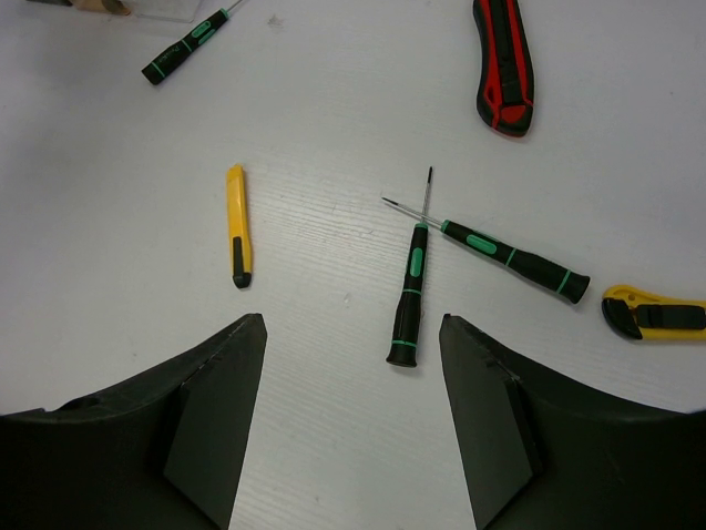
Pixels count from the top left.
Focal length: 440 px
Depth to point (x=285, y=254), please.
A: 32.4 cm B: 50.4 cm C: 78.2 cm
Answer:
A
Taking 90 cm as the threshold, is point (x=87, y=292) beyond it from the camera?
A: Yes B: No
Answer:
B
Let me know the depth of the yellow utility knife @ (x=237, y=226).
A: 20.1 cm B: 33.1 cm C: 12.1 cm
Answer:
B
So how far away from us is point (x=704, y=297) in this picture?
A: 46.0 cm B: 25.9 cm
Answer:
B
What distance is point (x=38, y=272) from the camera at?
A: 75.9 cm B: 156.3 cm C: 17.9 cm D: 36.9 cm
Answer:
D
